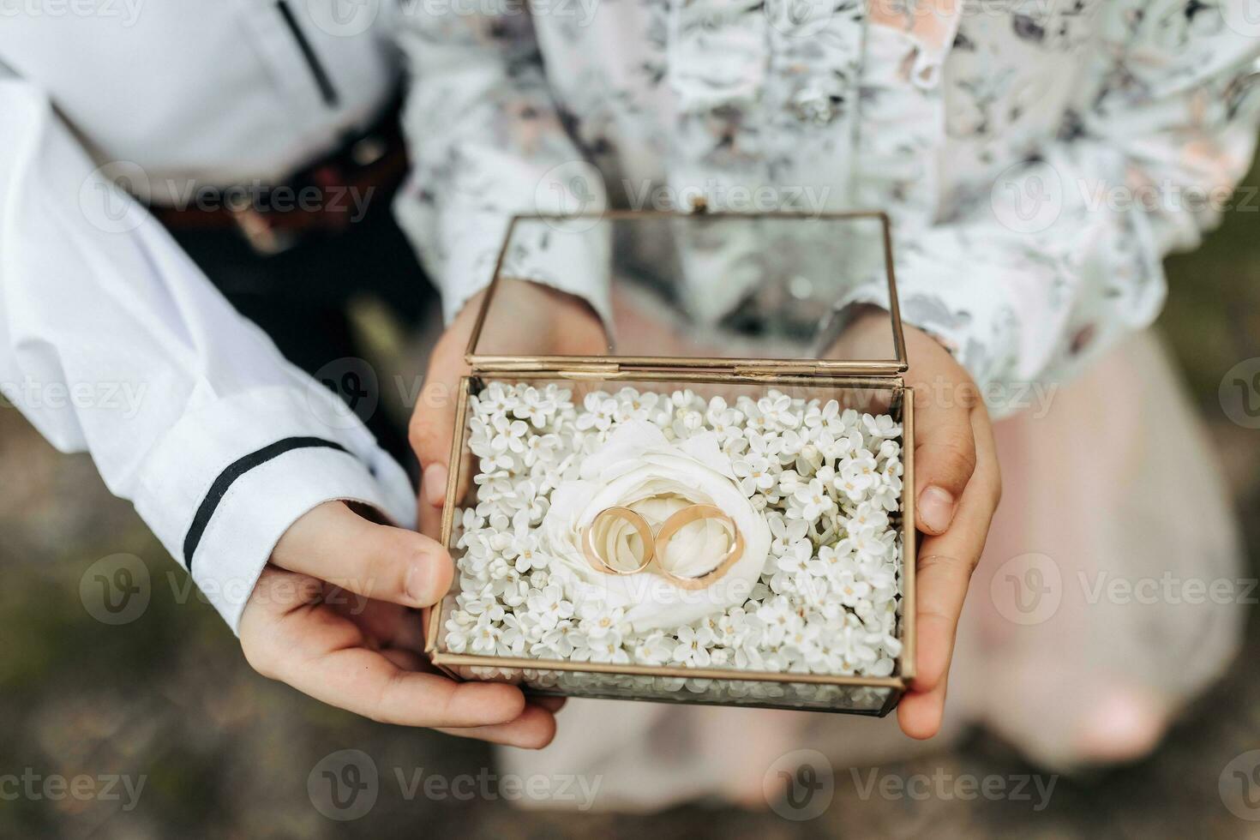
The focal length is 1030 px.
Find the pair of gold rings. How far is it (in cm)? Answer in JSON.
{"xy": [663, 541], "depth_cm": 25.4}
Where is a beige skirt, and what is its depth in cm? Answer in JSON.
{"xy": [1029, 616], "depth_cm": 38.1}
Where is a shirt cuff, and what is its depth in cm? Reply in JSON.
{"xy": [260, 483], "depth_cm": 28.1}
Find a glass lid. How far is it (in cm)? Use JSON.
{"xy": [692, 294], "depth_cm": 35.9}
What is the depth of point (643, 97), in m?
0.33
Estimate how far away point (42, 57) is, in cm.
29.9
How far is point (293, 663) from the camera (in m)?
0.28
